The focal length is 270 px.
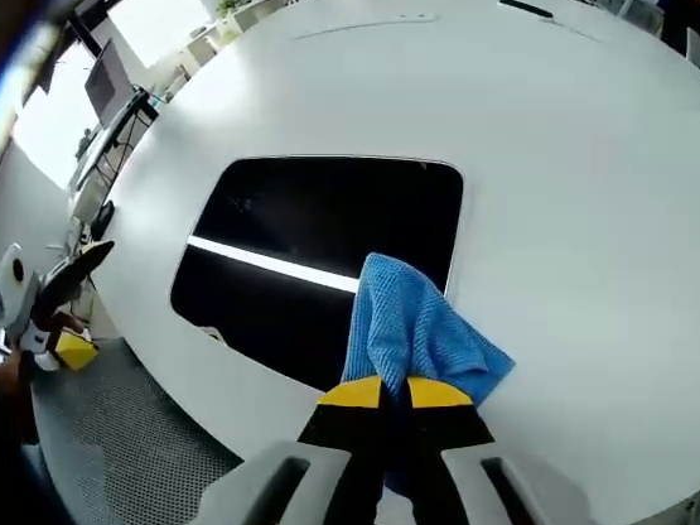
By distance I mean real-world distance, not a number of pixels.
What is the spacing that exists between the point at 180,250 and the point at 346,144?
0.640ft

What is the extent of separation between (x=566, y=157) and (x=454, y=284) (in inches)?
5.66

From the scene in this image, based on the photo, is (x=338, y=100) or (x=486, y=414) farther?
(x=338, y=100)

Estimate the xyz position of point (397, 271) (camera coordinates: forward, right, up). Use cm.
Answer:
(12.2, 2.2, -0.4)

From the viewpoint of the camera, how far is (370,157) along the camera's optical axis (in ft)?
0.614

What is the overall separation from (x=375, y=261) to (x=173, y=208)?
28.2cm

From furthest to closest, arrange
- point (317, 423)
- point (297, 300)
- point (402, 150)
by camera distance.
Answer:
point (402, 150) > point (297, 300) > point (317, 423)

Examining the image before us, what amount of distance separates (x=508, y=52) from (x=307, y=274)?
353 mm

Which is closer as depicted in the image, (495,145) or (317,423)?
(317,423)

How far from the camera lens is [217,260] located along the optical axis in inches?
7.99

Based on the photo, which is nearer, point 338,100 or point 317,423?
point 317,423

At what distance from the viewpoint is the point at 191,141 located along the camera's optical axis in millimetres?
333

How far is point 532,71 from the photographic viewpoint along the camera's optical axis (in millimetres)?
187

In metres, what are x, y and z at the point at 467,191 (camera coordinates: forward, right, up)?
(0.157, 0.076, 0.047)

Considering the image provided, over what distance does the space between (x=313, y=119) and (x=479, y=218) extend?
0.191m

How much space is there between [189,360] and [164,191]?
252 mm

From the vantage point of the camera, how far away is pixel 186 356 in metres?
0.189

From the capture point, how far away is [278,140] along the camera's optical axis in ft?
0.796

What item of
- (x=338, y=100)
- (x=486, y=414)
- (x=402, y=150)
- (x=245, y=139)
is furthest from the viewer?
(x=245, y=139)

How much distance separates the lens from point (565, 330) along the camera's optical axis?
11.0 centimetres

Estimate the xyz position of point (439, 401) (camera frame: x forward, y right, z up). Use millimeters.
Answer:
(80, 30, -49)

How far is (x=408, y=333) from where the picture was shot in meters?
0.110

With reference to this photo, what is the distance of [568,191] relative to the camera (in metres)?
0.135
